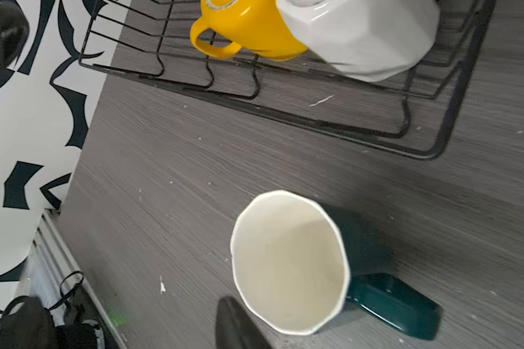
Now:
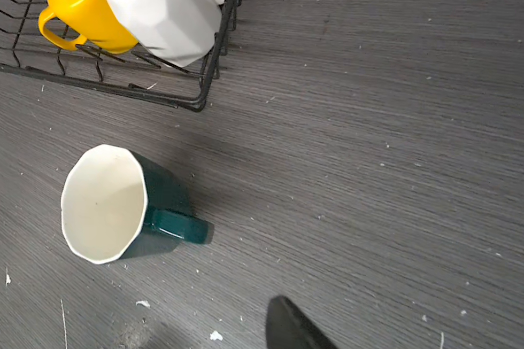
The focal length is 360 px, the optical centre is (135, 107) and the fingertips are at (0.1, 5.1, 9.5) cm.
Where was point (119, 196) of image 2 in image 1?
[296, 238]
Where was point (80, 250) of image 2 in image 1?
[255, 305]
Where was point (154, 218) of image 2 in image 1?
[357, 293]
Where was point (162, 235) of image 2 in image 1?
[364, 310]
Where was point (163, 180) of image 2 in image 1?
[350, 229]
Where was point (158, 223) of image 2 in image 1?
[361, 298]
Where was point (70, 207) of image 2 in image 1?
[241, 251]
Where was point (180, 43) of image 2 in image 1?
[381, 58]
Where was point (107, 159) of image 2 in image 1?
[284, 202]
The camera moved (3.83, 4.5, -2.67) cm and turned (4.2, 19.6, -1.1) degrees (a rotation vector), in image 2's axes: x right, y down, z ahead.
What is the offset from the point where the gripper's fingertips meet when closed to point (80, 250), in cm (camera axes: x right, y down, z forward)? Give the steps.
Match in image 1: (255, 305)
Lens distortion: small
Corrected for the turn = (255, 305) rotated by (-4.2, -19.6, 1.1) degrees = (126, 331)
Parallax in y = 331 - 250 = 81 px
Pixels from centre = 331 - 107 = 224 px
Depth = (focal length * move down - pixels from centre * move ahead) / parallax = (360 * 4.5 - 224 * (-2.67)) / 81 = (1620 - (-598.08)) / 81 = 2218.08 / 81 = 27.4 cm
Right of the camera ~ -4.2 cm
Down from the camera ~ 10.2 cm
Offset = (right, down, depth) - fingertips = (-4.2, 10.2, 27.4) - (0.1, 5.1, 9.5) = (-4.3, 5.1, 17.9) cm
If I closed now, would that point be between the fingertips? no
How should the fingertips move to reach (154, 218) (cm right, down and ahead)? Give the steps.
Match in image 1: (357, 293)
Lens distortion: small
Corrected for the turn = (357, 293) rotated by (-4.2, -19.6, 1.1) degrees = (214, 303)
Parallax in y = 303 - 218 = 85 px
Pixels from centre = 303 - 107 = 196 px
Depth = (focal length * move down - pixels from centre * move ahead) / parallax = (360 * 4.5 - 196 * (-2.67)) / 85 = (1620 - (-523.32)) / 85 = 2143.32 / 85 = 25.2 cm
Right of the camera ~ 1.3 cm
Down from the camera ~ 7.3 cm
Offset = (right, down, depth) - fingertips = (1.3, 7.3, 25.2) - (0.1, 5.1, 9.5) = (1.2, 2.2, 15.7) cm
If I closed now, would that point be between the fingertips? no
